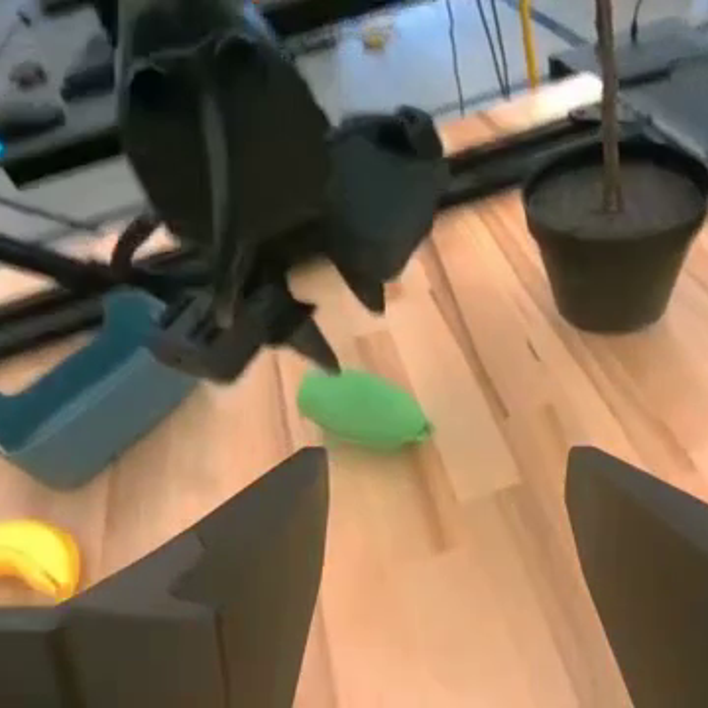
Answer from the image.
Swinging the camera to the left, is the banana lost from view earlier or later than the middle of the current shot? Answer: later
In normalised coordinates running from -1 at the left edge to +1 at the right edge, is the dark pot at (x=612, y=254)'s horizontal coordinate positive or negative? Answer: positive
